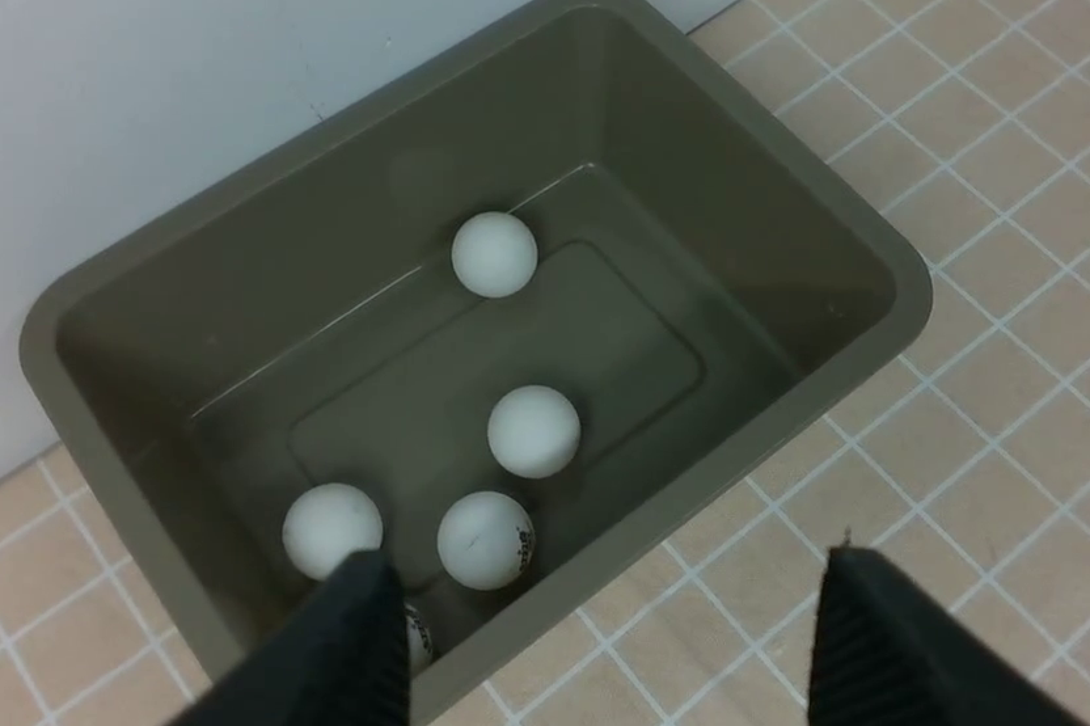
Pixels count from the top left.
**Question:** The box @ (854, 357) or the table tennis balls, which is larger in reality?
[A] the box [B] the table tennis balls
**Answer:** [A] the box

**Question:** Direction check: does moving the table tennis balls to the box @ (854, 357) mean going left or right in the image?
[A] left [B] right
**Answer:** [B] right

